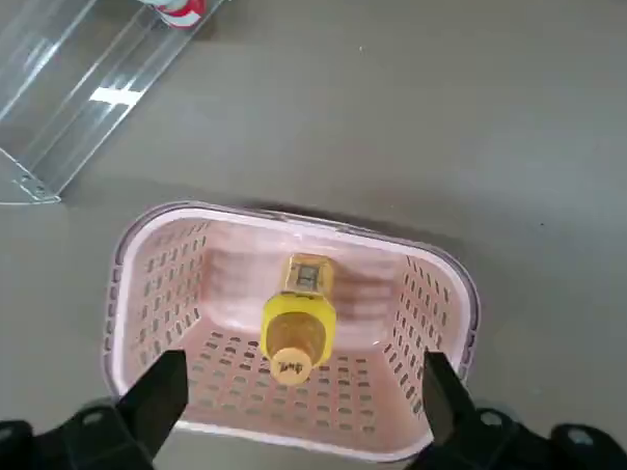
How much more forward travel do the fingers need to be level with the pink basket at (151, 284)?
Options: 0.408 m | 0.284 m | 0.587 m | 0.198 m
0.198 m
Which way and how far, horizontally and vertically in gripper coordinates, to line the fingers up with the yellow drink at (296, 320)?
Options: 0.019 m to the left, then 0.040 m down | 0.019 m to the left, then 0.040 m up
0.019 m to the left, then 0.040 m down
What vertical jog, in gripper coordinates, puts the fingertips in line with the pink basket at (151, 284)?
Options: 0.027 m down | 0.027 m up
0.027 m down
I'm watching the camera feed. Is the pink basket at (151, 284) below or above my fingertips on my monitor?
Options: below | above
above
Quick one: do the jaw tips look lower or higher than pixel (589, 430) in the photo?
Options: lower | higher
higher
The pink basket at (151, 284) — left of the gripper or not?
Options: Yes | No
Yes
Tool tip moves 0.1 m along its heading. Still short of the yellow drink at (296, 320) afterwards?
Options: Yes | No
Yes
